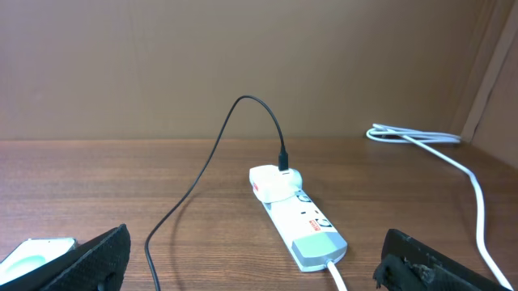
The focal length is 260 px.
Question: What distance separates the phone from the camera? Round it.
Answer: 0.31 m

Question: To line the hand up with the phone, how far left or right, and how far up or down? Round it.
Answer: 0.27 m to the left; 0.18 m down

